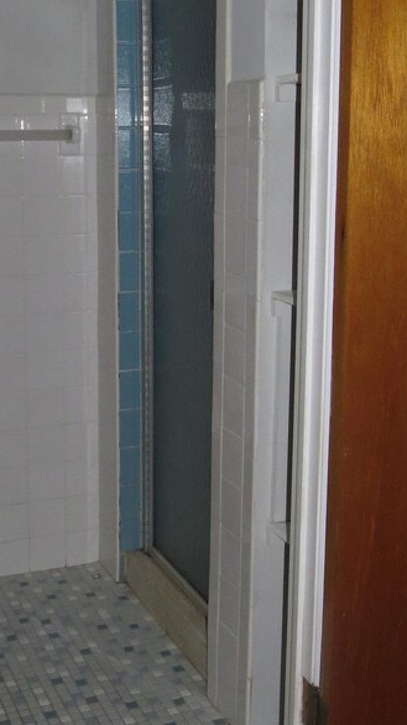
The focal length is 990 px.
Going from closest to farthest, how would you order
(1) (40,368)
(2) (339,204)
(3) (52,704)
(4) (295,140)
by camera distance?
(2) (339,204) < (4) (295,140) < (3) (52,704) < (1) (40,368)

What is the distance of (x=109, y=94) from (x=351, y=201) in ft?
4.19

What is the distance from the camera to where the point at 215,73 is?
2116 mm

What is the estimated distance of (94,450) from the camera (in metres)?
2.95

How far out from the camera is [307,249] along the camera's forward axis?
1.63 metres

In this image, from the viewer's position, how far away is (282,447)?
6.80 feet

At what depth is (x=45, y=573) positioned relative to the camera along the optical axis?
9.71 feet

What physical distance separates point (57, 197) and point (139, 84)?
1.29 feet

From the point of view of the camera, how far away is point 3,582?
9.52 ft

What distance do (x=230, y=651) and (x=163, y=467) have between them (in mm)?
648

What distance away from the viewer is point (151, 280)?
273 centimetres

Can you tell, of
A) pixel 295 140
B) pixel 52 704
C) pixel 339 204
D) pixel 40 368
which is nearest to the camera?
pixel 339 204

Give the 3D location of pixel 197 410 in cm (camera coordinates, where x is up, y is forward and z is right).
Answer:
(-12, 251, -2)

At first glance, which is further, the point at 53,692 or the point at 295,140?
the point at 53,692

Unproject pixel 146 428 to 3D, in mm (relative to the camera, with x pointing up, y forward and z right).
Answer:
(-185, 2808, -162)

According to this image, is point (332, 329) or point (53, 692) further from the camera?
point (53, 692)

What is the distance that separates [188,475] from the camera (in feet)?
8.54

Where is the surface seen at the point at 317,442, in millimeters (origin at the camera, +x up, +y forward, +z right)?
(-131, 1676, 188)

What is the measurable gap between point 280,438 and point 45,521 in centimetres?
112

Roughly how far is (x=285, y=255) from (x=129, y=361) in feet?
2.85

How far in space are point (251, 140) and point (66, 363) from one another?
114cm

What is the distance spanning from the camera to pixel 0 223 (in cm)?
269

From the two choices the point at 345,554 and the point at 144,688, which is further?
the point at 144,688
